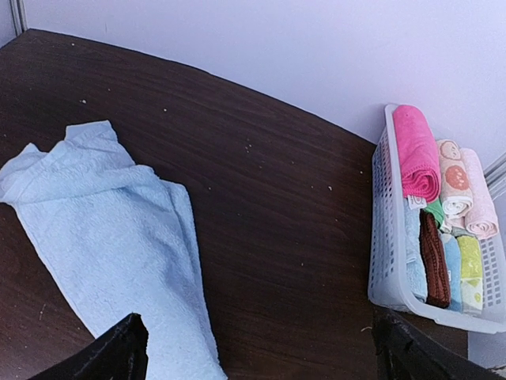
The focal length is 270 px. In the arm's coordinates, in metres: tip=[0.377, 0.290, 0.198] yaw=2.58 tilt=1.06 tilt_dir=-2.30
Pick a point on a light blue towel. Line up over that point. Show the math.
Light blue towel: at (417, 277)
Where the gripper would land: (215, 345)
Error right in the picture ≈ 0.212 m
Error up in the picture ≈ 0.055 m
Picture right, in the arm's axes = (cos(yaw), sin(yaw)) = (cos(2.58), sin(2.58)) = (-0.846, 0.533)
Picture up, in the arm's axes = (-sin(yaw), cos(yaw)) = (-0.533, -0.846)
Move = error right × picture right + error up × picture up = 0.212 × (-0.846, 0.533) + 0.055 × (-0.533, -0.846) = (-0.209, 0.066) m
Target = tip + move = (0.377, 0.290) + (-0.209, 0.066) = (0.168, 0.356) m
Distance to move = √((-0.209)² + 0.066²) = 0.219 m
Lined up before moving (within 0.02 m)? 0.219 ≥ 0.02, so no
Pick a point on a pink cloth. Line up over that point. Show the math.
Pink cloth: at (482, 223)
Where the gripper would land: (215, 345)
Error right in the picture ≈ 0.396 m
Error up in the picture ≈ 0.129 m
Picture right, in the arm's axes = (cos(yaw), sin(yaw)) = (cos(2.58), sin(2.58)) = (-0.846, 0.533)
Picture up, in the arm's axes = (-sin(yaw), cos(yaw)) = (-0.533, -0.846)
Move = error right × picture right + error up × picture up = 0.396 × (-0.846, 0.533) + 0.129 × (-0.533, -0.846) = (-0.404, 0.102) m
Target = tip + move = (0.377, 0.290) + (-0.404, 0.102) = (-0.027, 0.392) m
Distance to move = √((-0.404)² + 0.102²) = 0.417 m
Lined up before moving (within 0.02 m)? 0.417 ≥ 0.02, so no
